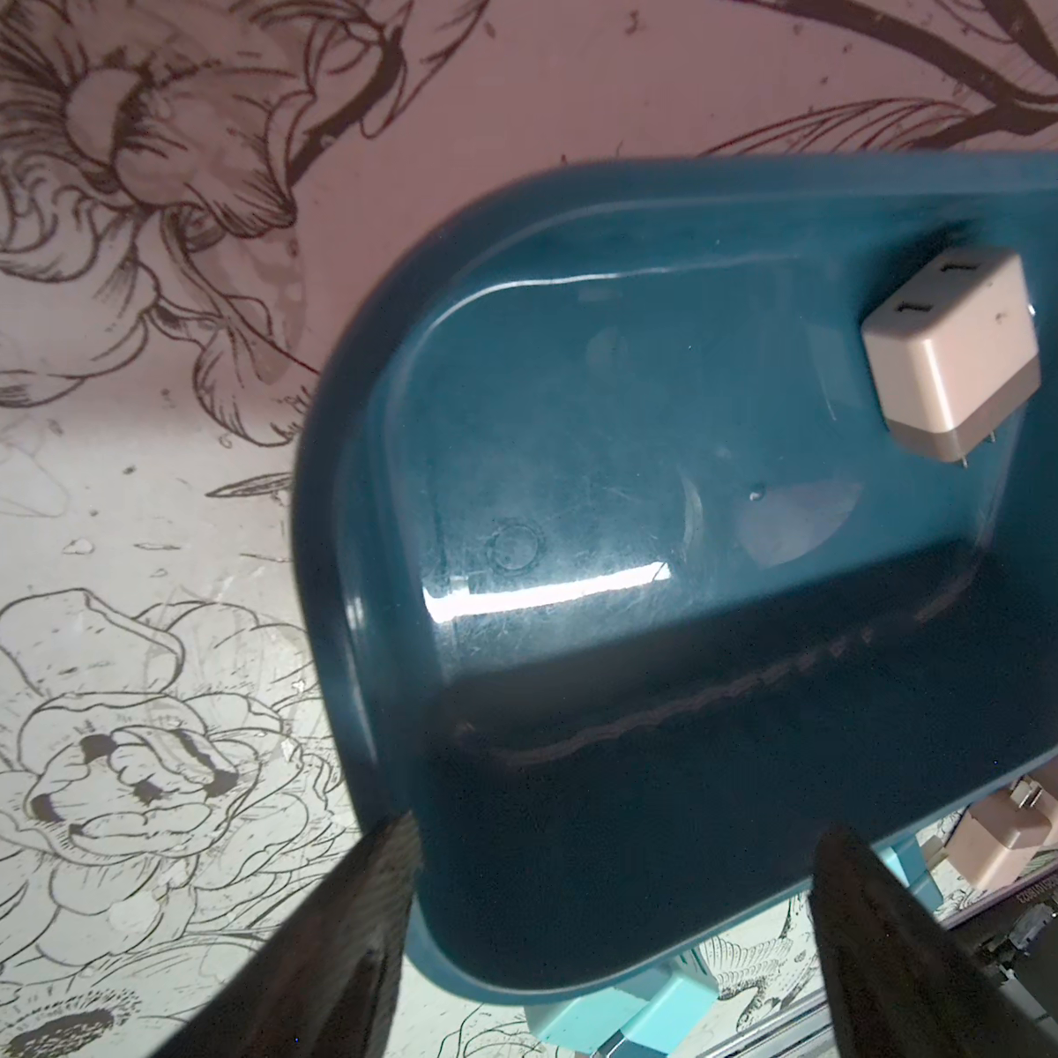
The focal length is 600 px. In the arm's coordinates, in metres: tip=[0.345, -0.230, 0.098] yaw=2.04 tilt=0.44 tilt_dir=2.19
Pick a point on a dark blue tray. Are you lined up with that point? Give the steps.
Dark blue tray: at (683, 626)
Spot straight below the gripper: (494, 605)
Gap right in the picture ≈ 0.059 m
Gap up in the picture ≈ -0.022 m
Picture right, in the arm's axes = (cos(yaw), sin(yaw)) = (cos(2.04), sin(2.04)) = (-0.452, 0.892)
Picture up, in the arm's axes = (-sin(yaw), cos(yaw)) = (-0.892, -0.452)
Move = gap right × picture right + gap up × picture up = 0.059 × (-0.452, 0.892) + (-0.022) × (-0.892, -0.452) = (-0.007, 0.063) m
New position = tip + move = (0.345, -0.230) + (-0.007, 0.063) = (0.338, -0.167) m
Length of the move = √((-0.007)² + 0.063²) = 0.063 m
Lined up (within 0.02 m)? 0.063 ≥ 0.02, so no
